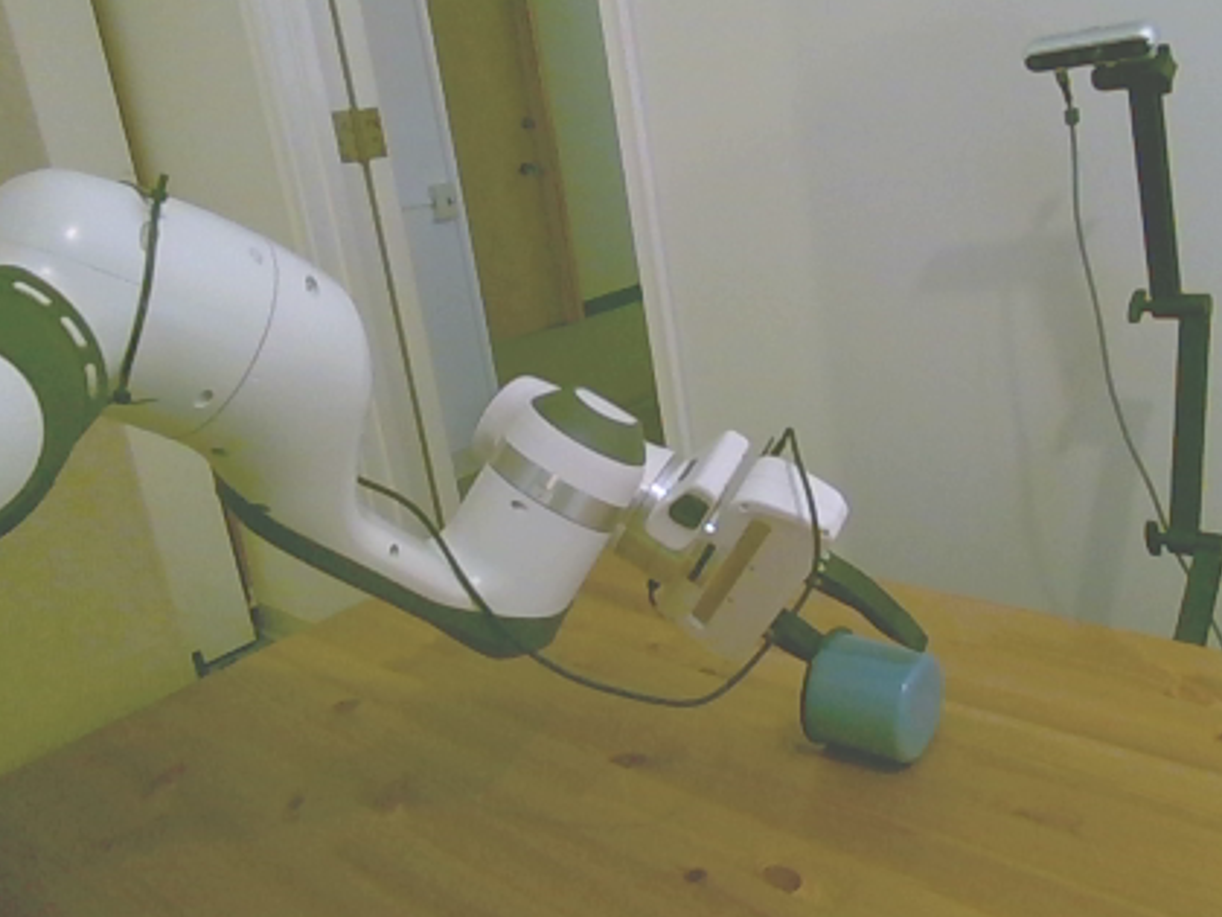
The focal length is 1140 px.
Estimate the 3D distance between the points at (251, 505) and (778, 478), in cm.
33.4
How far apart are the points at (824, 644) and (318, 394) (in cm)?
44.5
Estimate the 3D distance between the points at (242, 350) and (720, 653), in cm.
47.0
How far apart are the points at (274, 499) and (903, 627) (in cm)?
42.8
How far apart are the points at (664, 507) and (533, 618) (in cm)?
12.2
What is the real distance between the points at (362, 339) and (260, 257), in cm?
6.4
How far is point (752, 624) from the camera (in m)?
0.850
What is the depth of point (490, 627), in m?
0.715
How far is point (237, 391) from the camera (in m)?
0.539
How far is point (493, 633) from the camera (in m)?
0.716
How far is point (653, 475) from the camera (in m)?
0.807
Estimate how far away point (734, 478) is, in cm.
77.6
